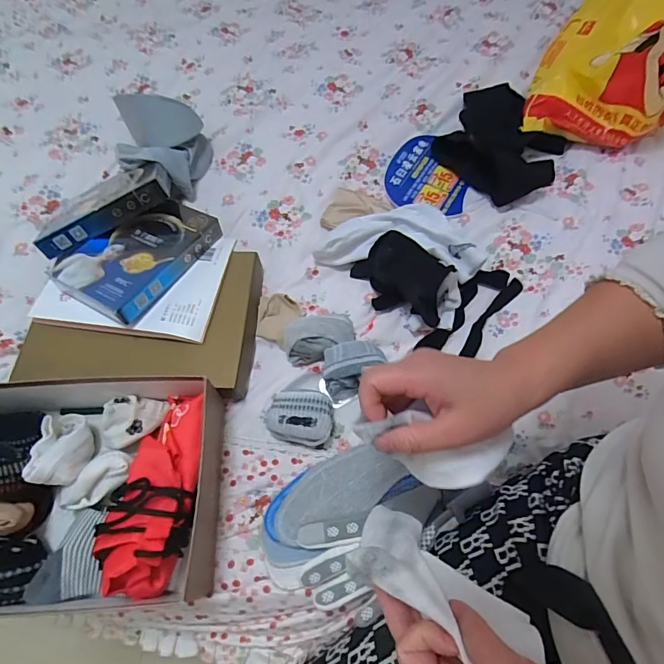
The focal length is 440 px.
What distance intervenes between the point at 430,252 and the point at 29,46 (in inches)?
37.09

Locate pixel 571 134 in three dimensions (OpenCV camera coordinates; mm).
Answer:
(386, -318, 709)

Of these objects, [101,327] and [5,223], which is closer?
[101,327]

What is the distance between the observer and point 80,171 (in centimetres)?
73.1

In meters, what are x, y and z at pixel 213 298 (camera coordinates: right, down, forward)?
(-0.158, -0.045, 0.587)

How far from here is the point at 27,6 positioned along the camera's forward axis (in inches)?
39.81

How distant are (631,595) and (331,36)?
1008mm

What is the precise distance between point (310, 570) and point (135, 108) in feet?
2.25

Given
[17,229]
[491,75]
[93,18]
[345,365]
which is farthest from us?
[93,18]

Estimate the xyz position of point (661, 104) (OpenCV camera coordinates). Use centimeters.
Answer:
(48.5, -33.5, 64.8)

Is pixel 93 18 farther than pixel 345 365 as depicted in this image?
Yes

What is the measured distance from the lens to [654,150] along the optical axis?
732 mm

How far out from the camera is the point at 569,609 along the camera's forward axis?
32.0 centimetres

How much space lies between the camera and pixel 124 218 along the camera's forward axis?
0.60 meters

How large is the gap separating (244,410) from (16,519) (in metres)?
0.26

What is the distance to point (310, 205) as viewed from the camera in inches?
27.28

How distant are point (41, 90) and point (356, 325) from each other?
0.78 meters

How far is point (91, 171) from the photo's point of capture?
2.416ft

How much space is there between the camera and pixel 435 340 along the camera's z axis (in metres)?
0.59

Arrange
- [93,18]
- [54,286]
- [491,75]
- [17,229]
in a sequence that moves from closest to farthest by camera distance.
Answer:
1. [54,286]
2. [17,229]
3. [491,75]
4. [93,18]

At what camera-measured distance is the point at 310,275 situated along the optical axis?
65.3cm

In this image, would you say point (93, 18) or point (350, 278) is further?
point (93, 18)

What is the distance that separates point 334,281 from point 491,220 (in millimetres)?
259
